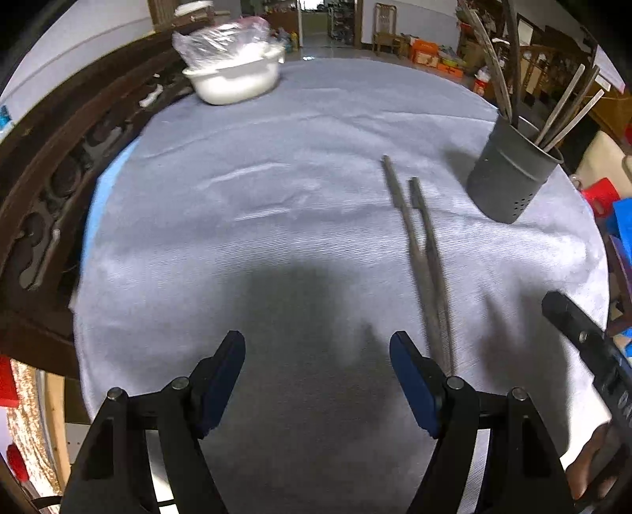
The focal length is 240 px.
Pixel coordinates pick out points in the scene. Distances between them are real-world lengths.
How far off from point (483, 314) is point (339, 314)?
0.368 feet

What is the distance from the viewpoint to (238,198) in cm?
20.5

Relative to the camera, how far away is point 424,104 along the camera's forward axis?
0.311m

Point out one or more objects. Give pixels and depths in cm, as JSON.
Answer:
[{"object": "cloth", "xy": [276, 245], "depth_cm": 18.0}]

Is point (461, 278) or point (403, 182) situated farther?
point (403, 182)

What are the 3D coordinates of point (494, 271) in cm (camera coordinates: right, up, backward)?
(15.5, 0.0, -16.6)

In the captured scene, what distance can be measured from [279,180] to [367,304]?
0.454ft

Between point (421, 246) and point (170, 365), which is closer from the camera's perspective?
point (170, 365)

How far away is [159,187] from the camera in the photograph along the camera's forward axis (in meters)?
0.221

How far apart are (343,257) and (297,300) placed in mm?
46

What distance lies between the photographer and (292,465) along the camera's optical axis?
4.28 inches

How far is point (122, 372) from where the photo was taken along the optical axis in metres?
0.130

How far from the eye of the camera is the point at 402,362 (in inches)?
3.69

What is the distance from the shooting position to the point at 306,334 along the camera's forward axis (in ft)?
0.488

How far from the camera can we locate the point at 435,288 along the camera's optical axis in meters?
0.160

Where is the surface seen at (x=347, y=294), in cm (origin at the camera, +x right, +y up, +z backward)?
(2.2, -1.6, -16.1)

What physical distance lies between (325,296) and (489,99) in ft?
2.563

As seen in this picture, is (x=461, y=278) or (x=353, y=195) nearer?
(x=461, y=278)
